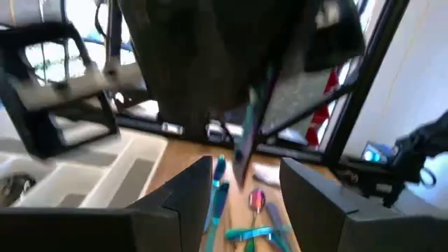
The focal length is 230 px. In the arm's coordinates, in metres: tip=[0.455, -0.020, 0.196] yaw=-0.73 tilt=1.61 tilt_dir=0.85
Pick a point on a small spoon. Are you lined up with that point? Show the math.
Small spoon: at (257, 198)
Where the gripper would land, going straight down: (246, 167)
Offset right in the picture: about 0.079 m
Offset up in the picture: about 0.240 m (measured parallel to the ground, though from here the point appears below the landing spot)
Picture right, in the arm's axes = (cos(yaw), sin(yaw)) = (cos(-0.73), sin(-0.73)) = (0.745, -0.667)
Picture up, in the arm's axes = (-sin(yaw), cos(yaw)) = (0.667, 0.745)
Move = offset right * picture right + offset up * picture up = 0.079 * (0.745, -0.667) + 0.240 * (0.667, 0.745) = (0.219, 0.126) m
New position = tip + move = (0.455, -0.020) + (0.219, 0.126) = (0.674, 0.106) m
Distance to move = sqrt(0.219^2 + 0.126^2) = 0.253 m
Lined up (within 0.02 m)? 0.253 >= 0.02, so no
